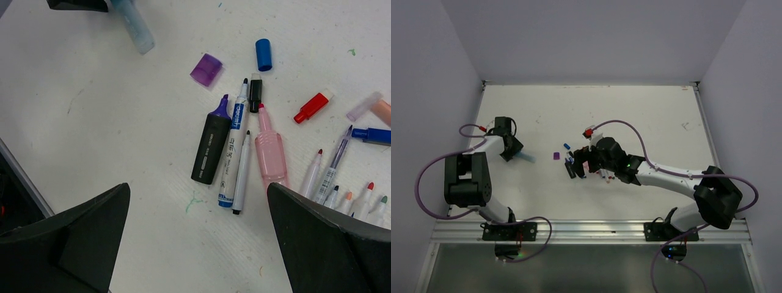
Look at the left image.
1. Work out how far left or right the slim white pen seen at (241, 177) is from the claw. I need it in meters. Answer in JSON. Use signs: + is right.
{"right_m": 0.044}
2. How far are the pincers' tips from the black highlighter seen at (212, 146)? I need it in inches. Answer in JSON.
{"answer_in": 4.2}
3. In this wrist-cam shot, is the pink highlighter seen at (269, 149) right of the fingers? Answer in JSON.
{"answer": true}
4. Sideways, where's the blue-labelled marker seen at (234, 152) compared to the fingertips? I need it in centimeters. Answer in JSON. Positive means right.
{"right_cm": 3.6}
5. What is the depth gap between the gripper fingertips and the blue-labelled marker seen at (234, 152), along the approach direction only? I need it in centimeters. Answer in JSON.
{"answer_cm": 7.4}
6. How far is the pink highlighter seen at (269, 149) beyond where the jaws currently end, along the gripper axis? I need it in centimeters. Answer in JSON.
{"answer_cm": 6.9}
